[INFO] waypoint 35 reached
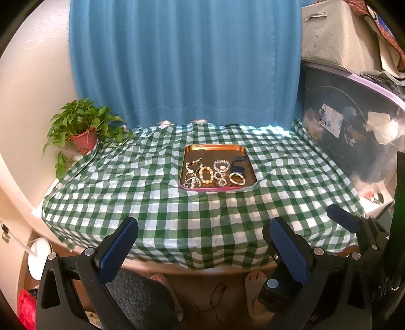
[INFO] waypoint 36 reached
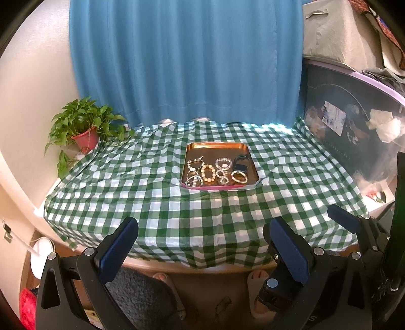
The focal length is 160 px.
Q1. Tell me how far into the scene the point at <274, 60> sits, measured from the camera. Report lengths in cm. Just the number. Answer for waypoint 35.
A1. 55

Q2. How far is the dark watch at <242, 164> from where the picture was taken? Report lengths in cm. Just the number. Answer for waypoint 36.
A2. 57

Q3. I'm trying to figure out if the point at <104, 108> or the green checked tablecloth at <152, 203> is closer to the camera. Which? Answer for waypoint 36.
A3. green checked tablecloth at <152, 203>

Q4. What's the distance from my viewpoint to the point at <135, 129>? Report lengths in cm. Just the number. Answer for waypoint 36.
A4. 81

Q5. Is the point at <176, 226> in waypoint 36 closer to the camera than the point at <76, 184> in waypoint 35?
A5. yes

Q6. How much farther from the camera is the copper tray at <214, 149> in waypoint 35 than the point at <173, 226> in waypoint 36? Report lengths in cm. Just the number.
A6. 28

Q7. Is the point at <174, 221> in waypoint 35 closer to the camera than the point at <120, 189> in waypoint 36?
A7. yes

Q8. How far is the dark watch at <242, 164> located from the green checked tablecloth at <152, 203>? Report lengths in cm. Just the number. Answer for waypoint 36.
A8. 35

